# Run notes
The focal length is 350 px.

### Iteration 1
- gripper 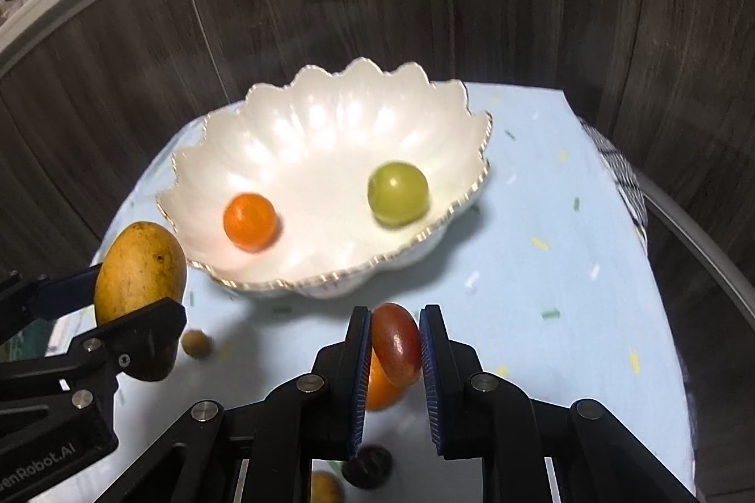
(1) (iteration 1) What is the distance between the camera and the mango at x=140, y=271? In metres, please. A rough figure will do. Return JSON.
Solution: {"result_m": 0.12}
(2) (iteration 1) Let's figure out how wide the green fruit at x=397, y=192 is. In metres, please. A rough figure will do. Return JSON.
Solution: {"result_m": 0.05}

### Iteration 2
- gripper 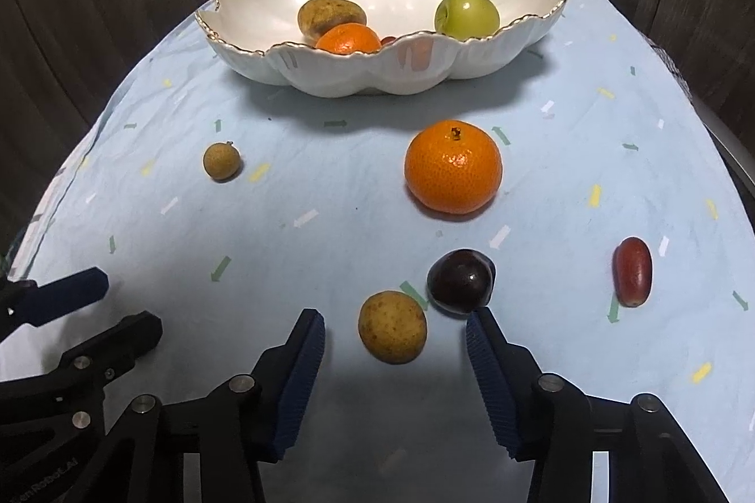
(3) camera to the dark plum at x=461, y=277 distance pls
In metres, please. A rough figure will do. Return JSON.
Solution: {"result_m": 0.13}
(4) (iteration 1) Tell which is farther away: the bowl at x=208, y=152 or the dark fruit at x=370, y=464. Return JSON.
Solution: {"result": "bowl"}
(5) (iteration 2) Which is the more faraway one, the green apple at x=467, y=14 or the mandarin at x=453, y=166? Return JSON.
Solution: {"result": "green apple"}
